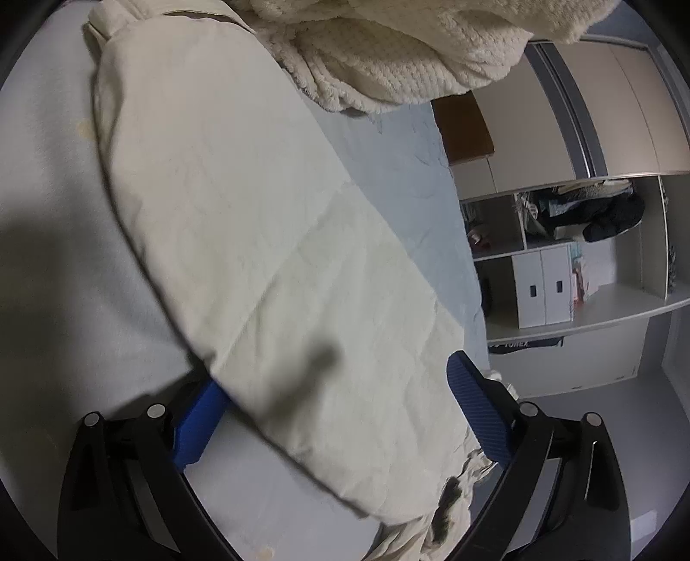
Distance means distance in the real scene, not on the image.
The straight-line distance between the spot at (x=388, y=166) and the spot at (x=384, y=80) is 6 inches.
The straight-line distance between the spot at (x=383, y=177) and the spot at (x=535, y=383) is 100 inches.
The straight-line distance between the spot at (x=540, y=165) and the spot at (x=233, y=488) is 65 inches.
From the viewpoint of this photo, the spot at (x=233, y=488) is 4 inches away.
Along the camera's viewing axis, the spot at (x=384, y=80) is 10 inches out.
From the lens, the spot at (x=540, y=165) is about 41 inches away.
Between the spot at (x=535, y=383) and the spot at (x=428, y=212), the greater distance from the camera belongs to the spot at (x=535, y=383).
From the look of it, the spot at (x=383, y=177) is 13 inches from the camera.
